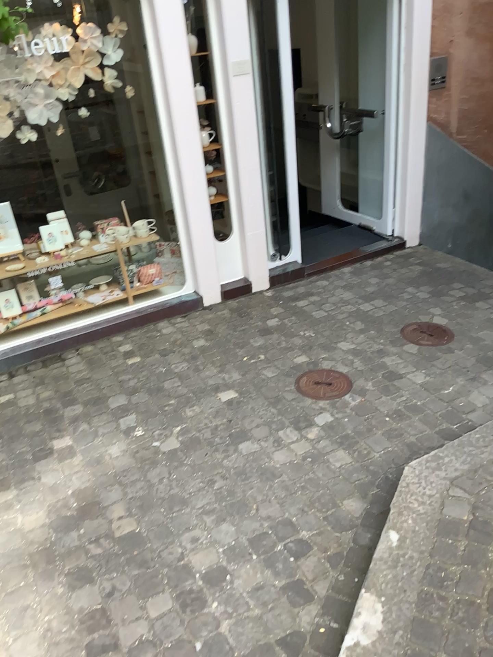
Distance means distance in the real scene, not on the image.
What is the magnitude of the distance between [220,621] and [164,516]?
0.53 m

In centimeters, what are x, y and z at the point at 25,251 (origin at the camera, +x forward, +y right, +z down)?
(366, -147, -47)

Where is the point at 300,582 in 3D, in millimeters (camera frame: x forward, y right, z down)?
(1819, 183, 871)

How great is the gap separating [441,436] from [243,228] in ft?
6.61

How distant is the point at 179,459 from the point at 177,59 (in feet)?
7.34

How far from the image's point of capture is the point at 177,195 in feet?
11.5

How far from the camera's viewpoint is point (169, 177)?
3.46m

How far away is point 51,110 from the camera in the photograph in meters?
3.10

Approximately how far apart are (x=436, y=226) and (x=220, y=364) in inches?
101

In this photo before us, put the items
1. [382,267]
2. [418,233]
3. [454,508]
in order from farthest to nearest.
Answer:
[418,233]
[382,267]
[454,508]

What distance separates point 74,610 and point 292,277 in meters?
2.93

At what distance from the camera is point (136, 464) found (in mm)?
2434

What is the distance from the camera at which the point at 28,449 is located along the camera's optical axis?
2.62 meters

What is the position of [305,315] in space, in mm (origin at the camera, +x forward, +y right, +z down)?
(3695, 407, -39)

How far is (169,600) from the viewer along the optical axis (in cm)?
178

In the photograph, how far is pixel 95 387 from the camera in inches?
122

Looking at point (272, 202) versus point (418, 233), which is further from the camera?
point (418, 233)

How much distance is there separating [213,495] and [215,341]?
1.37 m

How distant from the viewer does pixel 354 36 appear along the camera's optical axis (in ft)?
14.3

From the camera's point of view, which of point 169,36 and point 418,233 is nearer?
point 169,36

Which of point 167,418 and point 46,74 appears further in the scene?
point 46,74

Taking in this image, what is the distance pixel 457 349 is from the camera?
321 cm

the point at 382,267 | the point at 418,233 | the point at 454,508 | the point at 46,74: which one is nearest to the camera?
the point at 454,508
